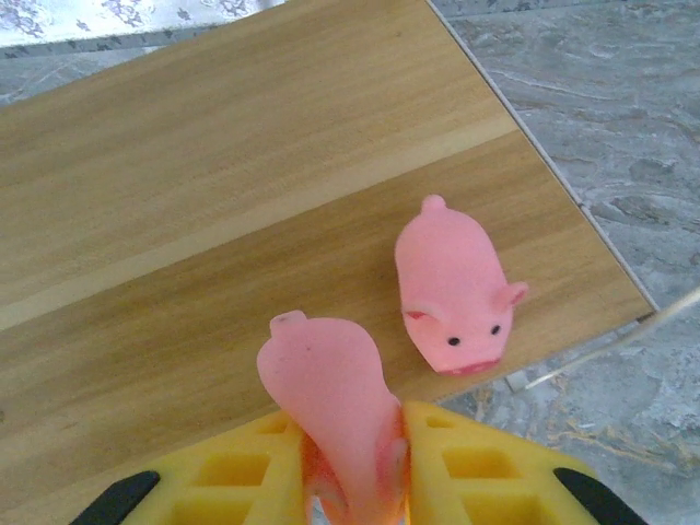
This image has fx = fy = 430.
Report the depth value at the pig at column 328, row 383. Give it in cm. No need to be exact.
7 cm
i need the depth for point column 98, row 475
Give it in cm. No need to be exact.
13 cm
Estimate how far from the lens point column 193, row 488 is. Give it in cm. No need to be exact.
6 cm
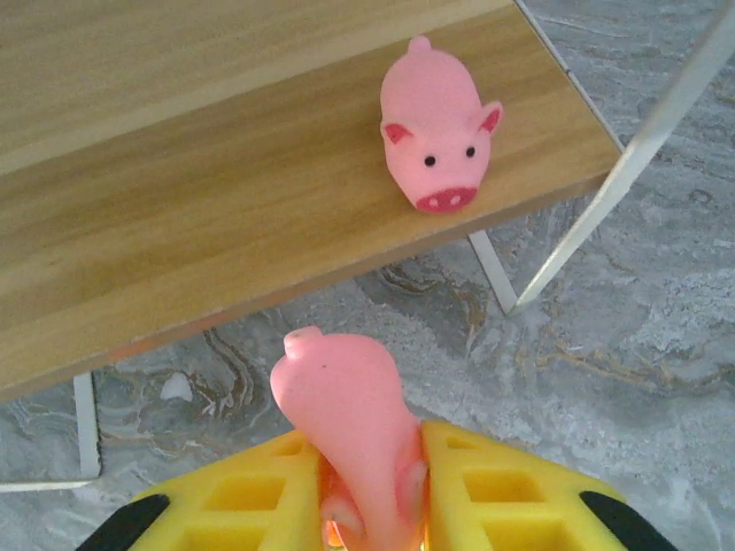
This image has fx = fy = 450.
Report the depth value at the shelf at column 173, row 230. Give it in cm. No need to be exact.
14 cm
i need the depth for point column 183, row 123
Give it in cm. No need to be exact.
16 cm
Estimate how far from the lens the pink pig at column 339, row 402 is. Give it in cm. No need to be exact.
8 cm
